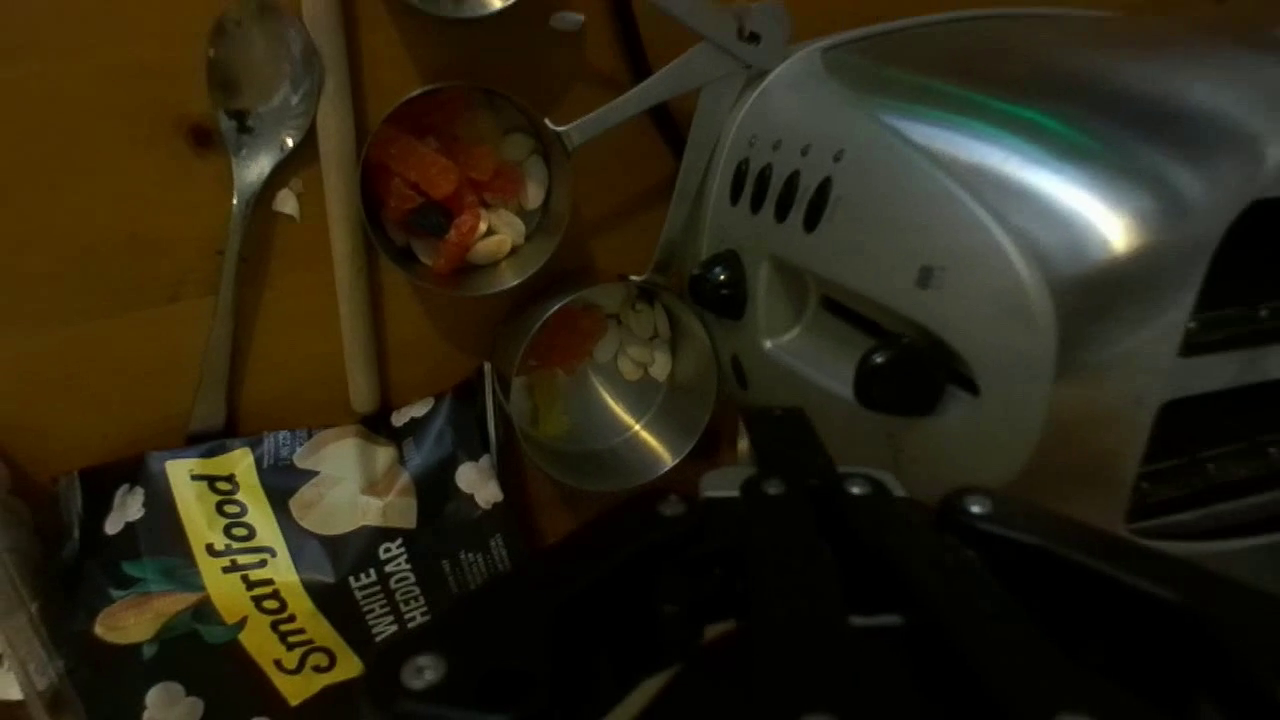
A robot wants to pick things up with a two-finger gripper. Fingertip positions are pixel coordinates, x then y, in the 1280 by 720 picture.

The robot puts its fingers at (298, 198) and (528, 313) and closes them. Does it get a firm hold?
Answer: No

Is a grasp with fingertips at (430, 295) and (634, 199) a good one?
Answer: No

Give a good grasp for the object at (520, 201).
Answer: [[357, 249], [570, 118]]

